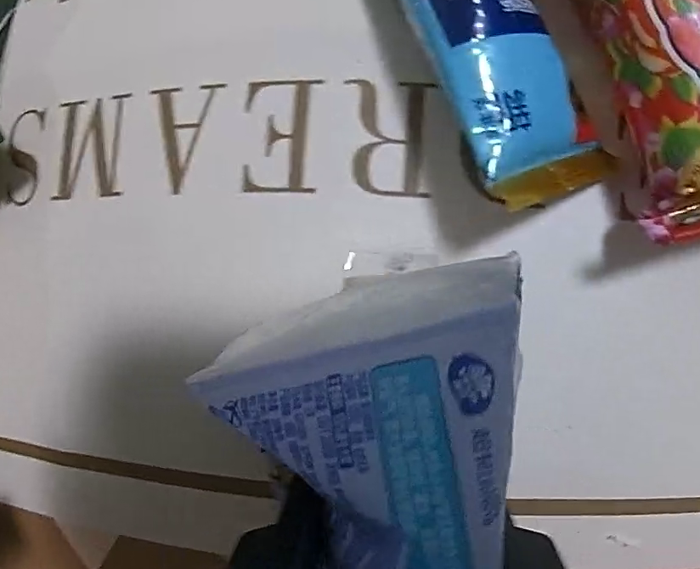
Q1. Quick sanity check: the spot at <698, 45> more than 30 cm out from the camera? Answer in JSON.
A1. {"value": false}

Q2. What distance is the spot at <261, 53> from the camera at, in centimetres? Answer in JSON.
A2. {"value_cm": 26.4}

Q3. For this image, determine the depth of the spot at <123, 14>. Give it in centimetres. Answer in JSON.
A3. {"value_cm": 26.9}

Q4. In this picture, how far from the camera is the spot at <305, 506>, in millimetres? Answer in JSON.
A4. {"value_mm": 95}

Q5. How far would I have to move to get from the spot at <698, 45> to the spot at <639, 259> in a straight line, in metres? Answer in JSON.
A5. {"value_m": 0.120}

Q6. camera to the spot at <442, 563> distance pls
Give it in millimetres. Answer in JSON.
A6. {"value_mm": 76}

